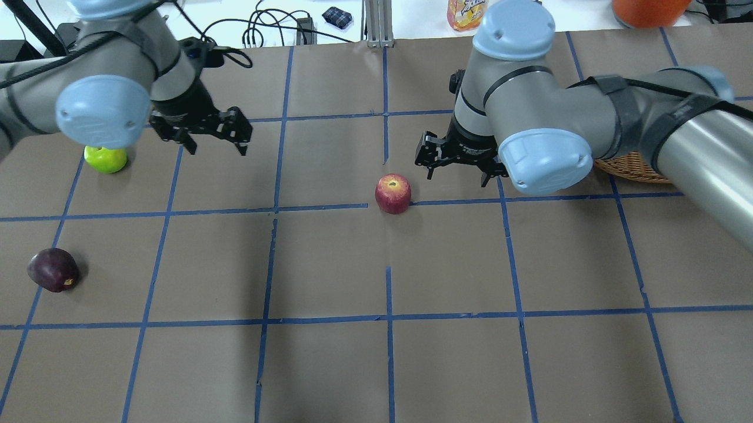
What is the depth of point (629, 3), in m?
1.108
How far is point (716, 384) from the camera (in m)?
0.713
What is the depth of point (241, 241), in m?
0.867
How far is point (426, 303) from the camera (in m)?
0.794
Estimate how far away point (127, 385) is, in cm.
76.2
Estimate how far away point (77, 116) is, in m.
0.388
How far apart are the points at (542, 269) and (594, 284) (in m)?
0.100
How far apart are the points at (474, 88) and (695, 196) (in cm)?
23.6
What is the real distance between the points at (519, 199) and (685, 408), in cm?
45.7
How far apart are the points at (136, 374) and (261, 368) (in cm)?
23.8
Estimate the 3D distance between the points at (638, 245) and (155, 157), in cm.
108.3
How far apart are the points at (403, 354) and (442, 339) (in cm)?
7.8
